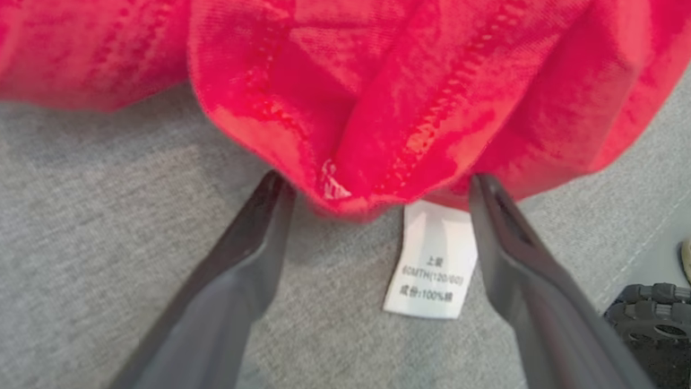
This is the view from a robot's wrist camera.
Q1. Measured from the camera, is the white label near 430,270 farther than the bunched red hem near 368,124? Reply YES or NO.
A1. YES

